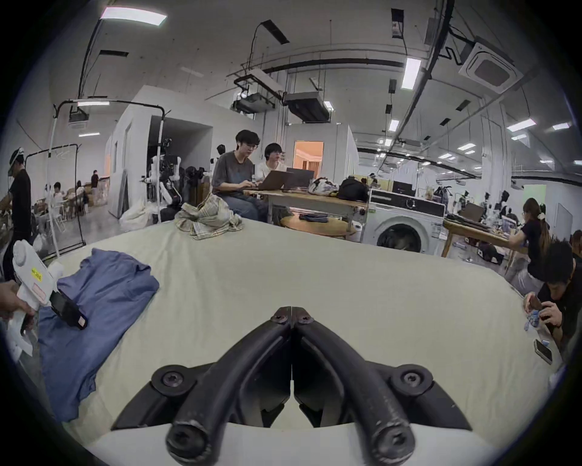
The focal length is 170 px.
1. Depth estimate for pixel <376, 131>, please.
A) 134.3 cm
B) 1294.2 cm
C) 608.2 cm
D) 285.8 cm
C) 608.2 cm
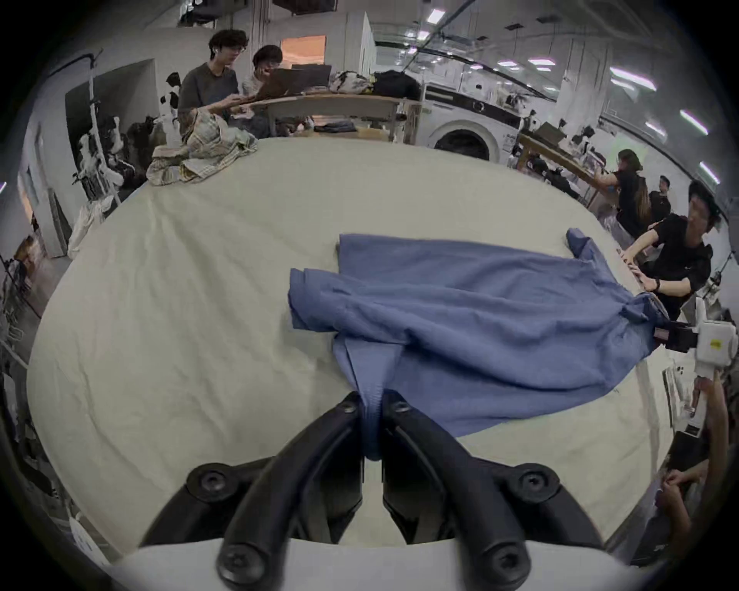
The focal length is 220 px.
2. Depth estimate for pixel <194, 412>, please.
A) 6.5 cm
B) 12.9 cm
B) 12.9 cm
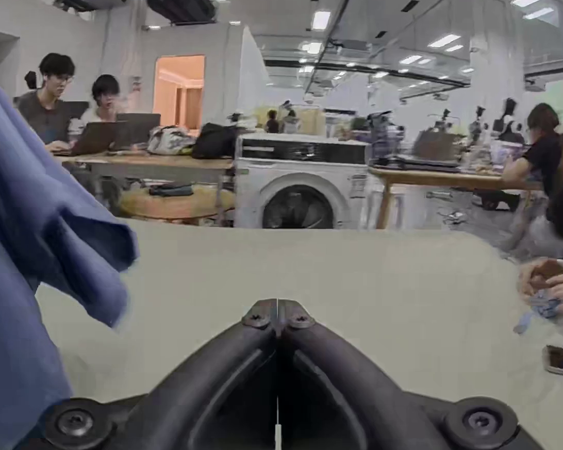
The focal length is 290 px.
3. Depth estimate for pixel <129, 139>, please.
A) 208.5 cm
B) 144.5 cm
B) 144.5 cm
